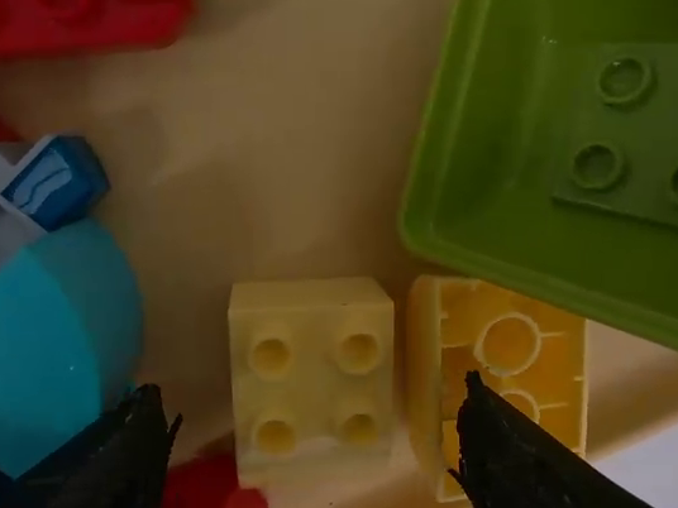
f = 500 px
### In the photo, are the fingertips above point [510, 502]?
Yes.

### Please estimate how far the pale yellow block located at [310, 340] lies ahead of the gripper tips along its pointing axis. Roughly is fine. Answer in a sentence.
Depth-wise, along the approach, the pale yellow block located at [310, 340] lies in front of the fingers by 1 cm.

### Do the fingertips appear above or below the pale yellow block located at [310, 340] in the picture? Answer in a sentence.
The fingertips appear below the pale yellow block located at [310, 340] in the picture.

